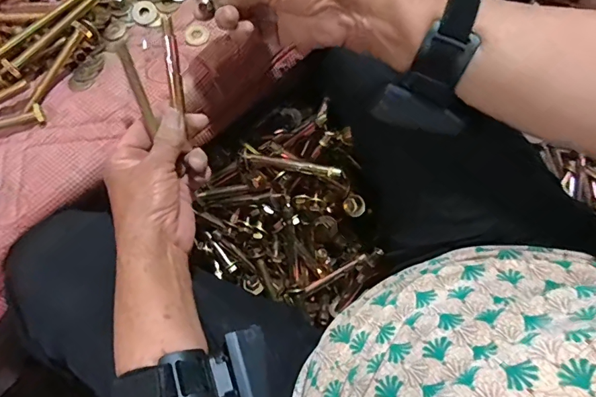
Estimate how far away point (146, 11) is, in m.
0.424
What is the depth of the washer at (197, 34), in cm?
42.1
